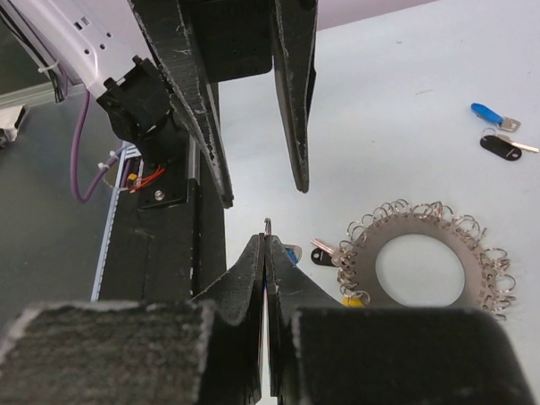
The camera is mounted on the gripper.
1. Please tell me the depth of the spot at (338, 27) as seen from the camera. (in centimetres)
66.9
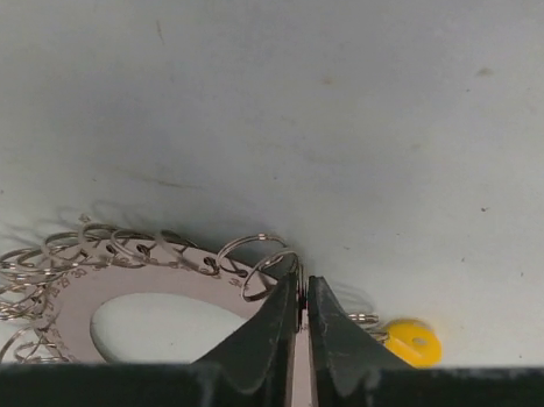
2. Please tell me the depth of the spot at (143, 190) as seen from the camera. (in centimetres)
14.1
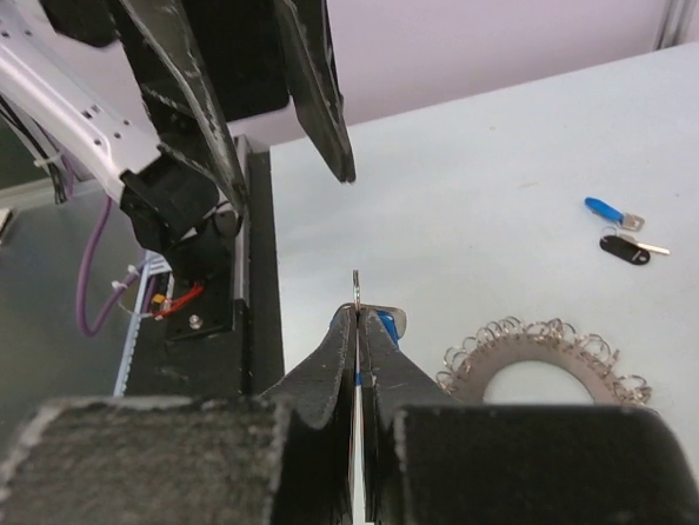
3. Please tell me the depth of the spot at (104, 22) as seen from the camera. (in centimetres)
26.5
